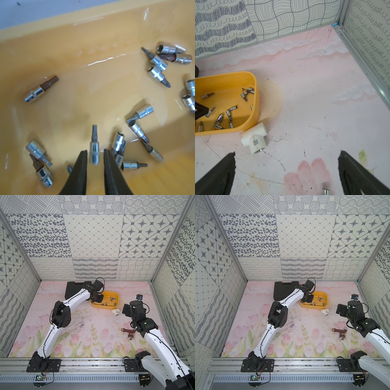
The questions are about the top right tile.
[request] How far left or right of the fingertips is the box @ (x=233, y=74)? Round it.
[reply] left: 16 centimeters
